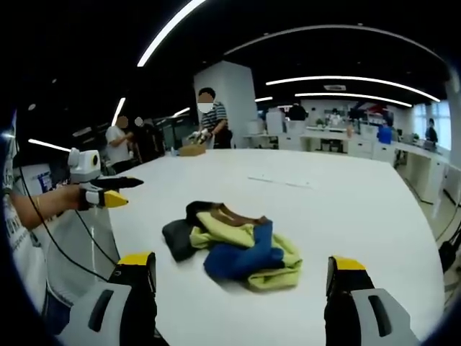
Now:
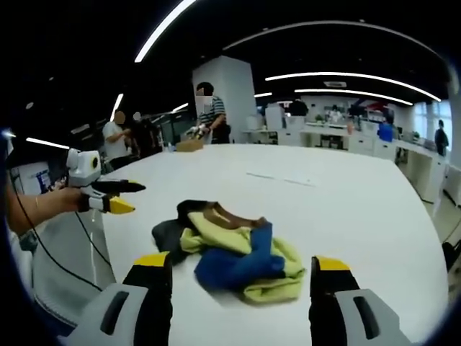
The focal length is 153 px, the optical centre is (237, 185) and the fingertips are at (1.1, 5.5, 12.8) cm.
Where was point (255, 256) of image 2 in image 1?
[258, 248]
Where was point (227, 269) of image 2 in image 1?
[233, 261]
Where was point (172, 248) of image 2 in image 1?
[182, 245]
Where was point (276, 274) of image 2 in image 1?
[276, 263]
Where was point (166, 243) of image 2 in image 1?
[176, 240]
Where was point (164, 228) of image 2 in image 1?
[174, 227]
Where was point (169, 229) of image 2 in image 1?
[179, 228]
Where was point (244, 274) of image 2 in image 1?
[248, 265]
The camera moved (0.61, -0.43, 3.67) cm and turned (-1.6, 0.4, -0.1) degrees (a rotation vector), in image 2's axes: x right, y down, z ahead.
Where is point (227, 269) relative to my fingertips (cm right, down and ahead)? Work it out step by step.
Match in image 1: (233, 261)
Lens distortion: too large to triangulate
Depth ≈ 19.8 cm
Right of the camera ≈ -1.4 cm
Down from the camera ≈ 12.3 cm
From the fingertips = (right, down, depth) - fingertips = (-1.4, 12.3, 19.8) - (1.1, 5.5, 12.8) = (-2.5, 6.8, 7.0) cm
If I closed now, would that point be between the fingertips? no
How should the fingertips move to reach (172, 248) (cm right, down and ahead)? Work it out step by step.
Match in image 1: (182, 245)
Lens distortion: too large to triangulate
Depth ≈ 24.8 cm
Right of the camera ≈ -12.1 cm
Down from the camera ≈ 11.7 cm
From the fingertips = (right, down, depth) - fingertips = (-12.1, 11.7, 24.8) - (1.1, 5.5, 12.8) = (-13.2, 6.2, 12.0) cm
If I closed now, would that point be between the fingertips? no
